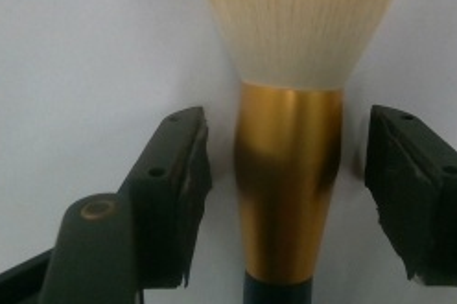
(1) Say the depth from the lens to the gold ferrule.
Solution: That's 0.072m.
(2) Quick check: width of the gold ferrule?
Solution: Close to 0.018m.
